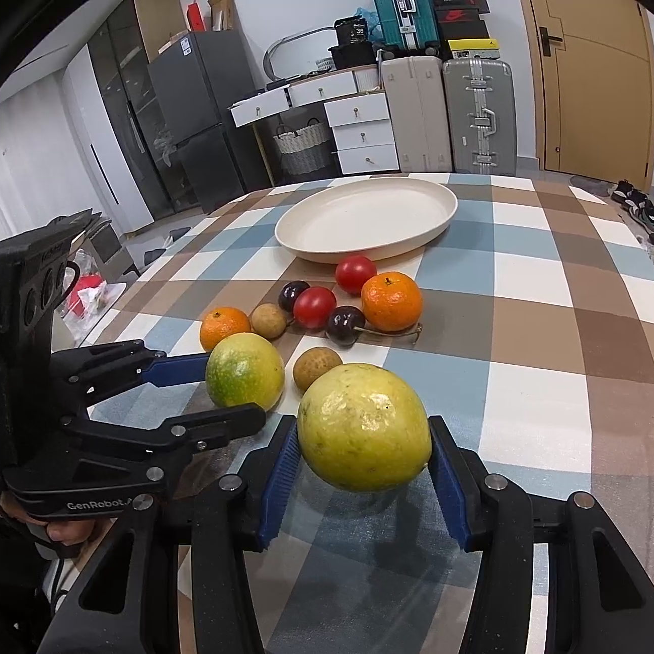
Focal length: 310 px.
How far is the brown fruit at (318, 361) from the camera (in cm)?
17.7
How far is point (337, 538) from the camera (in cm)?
12.6
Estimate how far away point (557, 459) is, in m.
0.13
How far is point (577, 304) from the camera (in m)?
0.19
